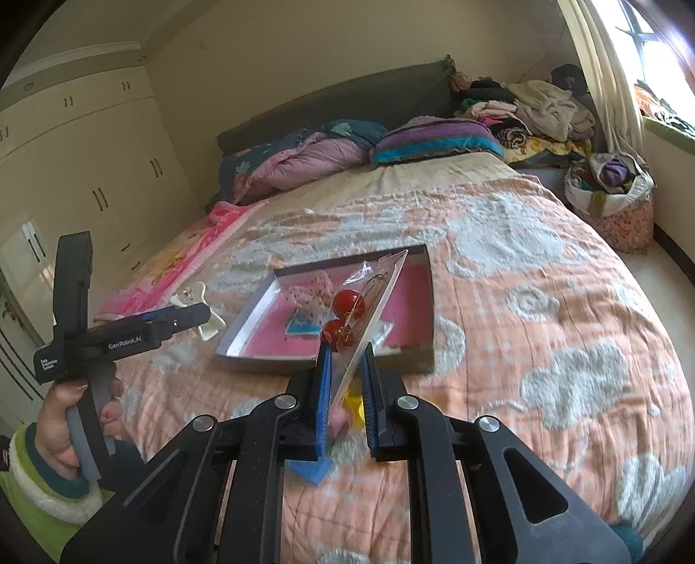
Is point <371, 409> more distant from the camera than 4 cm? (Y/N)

Y.

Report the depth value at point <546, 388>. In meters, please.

Close to 0.201 m.

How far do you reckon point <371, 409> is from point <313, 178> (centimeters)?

Close to 144.7 cm.

